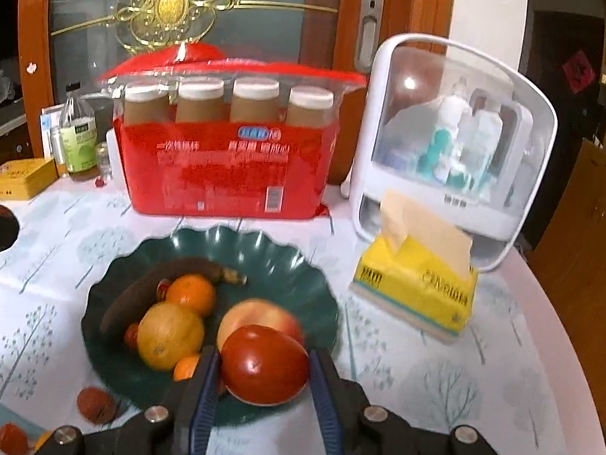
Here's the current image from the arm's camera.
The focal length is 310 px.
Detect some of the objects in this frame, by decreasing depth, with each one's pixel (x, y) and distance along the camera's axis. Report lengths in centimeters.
bottle with green label: [77, 129]; 45.3 cm
dark green scalloped plate: [279, 274]; 34.3 cm
white transparent storage box: [448, 126]; 34.2 cm
red paper cup package: [199, 131]; 33.7 cm
yellow tissue pack: [418, 269]; 29.1 cm
yellow box: [411, 282]; 29.0 cm
orange: [195, 292]; 27.0 cm
brown banana: [130, 306]; 26.2 cm
red cherry tomato: [129, 339]; 24.8 cm
peach: [250, 311]; 23.2 cm
orange: [169, 333]; 22.1 cm
orange: [184, 369]; 21.4 cm

